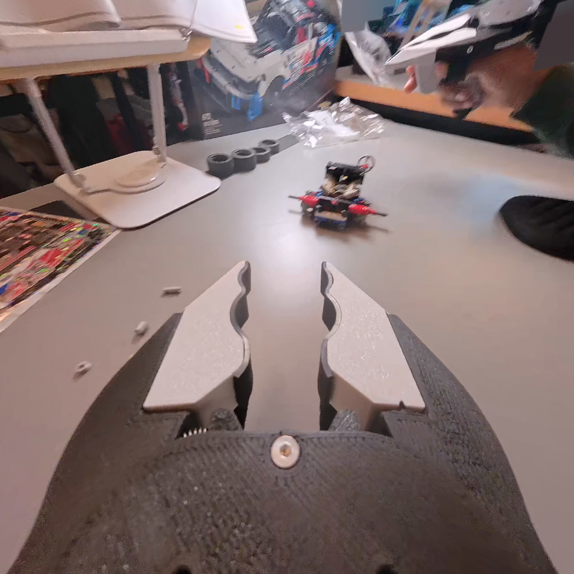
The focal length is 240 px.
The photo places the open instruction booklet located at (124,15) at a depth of 25cm.
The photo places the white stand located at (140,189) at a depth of 36cm.
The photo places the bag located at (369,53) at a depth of 35cm.
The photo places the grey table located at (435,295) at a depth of 25cm.
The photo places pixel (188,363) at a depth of 7cm.
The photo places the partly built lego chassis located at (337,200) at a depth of 30cm.
